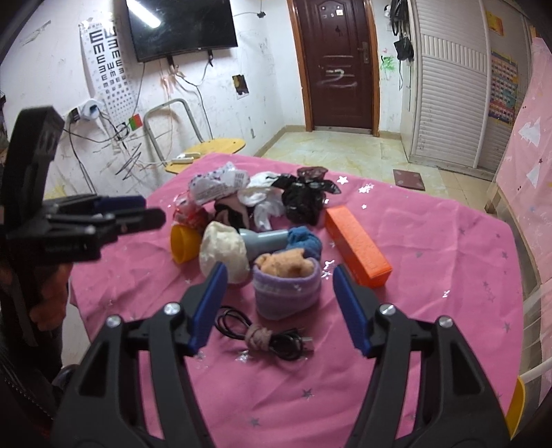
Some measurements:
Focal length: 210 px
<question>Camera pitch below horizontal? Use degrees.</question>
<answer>43 degrees</answer>
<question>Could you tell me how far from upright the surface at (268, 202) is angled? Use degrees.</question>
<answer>38 degrees</answer>
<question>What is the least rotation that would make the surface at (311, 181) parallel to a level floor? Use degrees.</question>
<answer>17 degrees</answer>
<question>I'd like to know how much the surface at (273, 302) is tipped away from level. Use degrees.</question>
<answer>62 degrees</answer>
